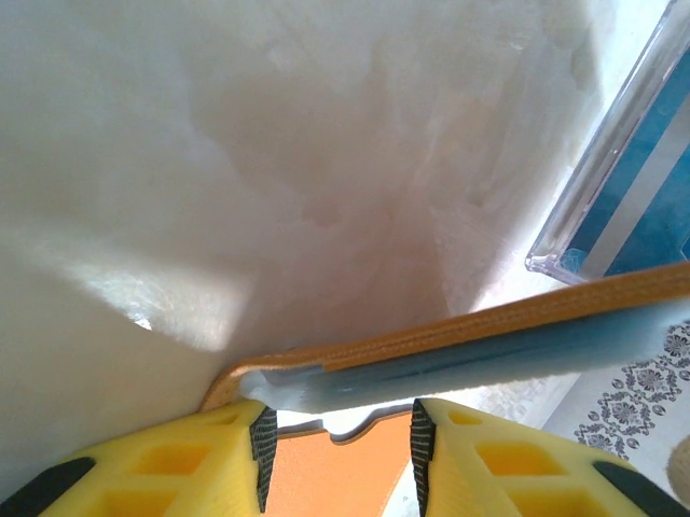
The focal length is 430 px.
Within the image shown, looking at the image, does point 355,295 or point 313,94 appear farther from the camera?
point 355,295

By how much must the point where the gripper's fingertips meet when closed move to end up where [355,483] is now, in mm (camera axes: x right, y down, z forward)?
(5, 44, 55)

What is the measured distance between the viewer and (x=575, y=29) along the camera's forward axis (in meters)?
0.103

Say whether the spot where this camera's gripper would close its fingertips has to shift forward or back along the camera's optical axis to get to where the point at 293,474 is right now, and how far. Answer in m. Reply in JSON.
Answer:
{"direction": "forward", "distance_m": 0.021}

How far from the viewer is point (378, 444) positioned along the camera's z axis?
0.146 metres

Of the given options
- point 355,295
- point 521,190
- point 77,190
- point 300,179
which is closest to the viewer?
point 77,190

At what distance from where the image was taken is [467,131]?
0.308ft

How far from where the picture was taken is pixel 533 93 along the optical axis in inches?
4.11

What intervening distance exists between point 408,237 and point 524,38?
49 mm

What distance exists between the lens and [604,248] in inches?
6.27

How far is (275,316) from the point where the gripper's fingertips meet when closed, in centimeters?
3.0

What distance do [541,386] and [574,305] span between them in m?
0.391

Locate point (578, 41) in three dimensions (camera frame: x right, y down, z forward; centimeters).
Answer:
(6.1, -5.6, 10.7)

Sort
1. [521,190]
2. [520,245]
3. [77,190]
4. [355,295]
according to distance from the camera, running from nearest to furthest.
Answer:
[77,190], [355,295], [521,190], [520,245]

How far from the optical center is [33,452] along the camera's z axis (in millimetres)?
61

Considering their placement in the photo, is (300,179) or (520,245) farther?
(520,245)

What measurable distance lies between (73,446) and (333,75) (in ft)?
0.227

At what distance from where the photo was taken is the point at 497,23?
81mm

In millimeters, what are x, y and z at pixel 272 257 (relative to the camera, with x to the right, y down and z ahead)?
(-11, -1, 73)

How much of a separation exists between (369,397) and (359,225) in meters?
0.034

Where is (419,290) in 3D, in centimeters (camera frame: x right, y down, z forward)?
(2.3, 0.8, 11.8)

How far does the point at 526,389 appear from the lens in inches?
13.76

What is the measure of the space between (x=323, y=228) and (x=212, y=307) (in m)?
0.024

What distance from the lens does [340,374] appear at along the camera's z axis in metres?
0.083

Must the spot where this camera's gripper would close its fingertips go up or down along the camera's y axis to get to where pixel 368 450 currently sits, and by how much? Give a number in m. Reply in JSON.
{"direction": "down", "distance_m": 0.029}

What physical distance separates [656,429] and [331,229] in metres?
0.713

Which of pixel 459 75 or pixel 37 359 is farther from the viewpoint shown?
pixel 459 75
